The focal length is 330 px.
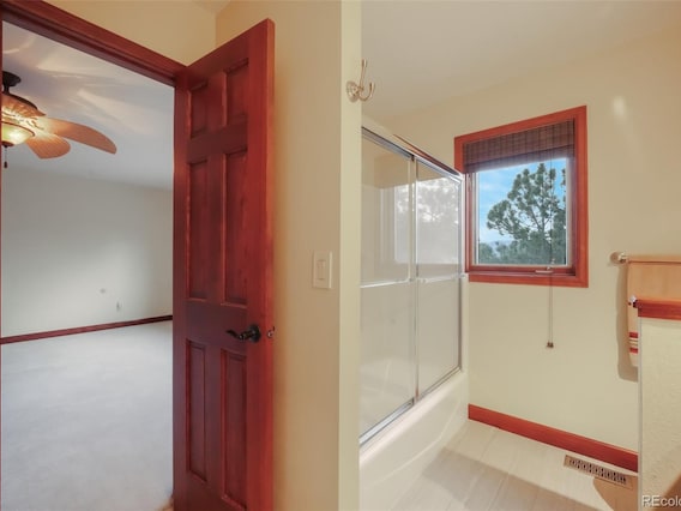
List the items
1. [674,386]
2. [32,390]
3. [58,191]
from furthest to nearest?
1. [58,191]
2. [32,390]
3. [674,386]

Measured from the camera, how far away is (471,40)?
1913mm

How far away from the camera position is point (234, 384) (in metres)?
1.29

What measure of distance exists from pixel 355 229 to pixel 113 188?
5853 millimetres

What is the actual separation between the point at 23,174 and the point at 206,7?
4.90 m

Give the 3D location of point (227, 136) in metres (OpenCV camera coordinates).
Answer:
(-0.44, -0.47, 1.29)

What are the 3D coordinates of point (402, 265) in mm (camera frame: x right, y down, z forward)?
(390, 65, 2110)

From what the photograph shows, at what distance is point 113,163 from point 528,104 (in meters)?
4.80

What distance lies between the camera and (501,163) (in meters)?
2.43

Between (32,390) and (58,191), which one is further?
(58,191)

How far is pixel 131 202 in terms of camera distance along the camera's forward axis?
18.8 feet

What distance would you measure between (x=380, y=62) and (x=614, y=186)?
1.60m

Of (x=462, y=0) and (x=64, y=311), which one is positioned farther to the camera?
(x=64, y=311)

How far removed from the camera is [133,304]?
582 cm

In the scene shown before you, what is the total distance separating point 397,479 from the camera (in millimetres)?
1699

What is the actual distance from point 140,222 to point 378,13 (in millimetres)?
5644

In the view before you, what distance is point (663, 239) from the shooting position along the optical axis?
1.84m

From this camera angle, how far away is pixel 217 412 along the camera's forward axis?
136 cm

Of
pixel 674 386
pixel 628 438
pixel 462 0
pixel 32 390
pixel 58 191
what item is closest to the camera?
pixel 674 386

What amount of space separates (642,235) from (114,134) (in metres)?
4.38

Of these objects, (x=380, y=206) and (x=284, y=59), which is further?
(x=380, y=206)

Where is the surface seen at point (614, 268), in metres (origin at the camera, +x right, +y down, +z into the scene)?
(1.62, 0.08, 1.99)

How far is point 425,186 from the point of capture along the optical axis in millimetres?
2249
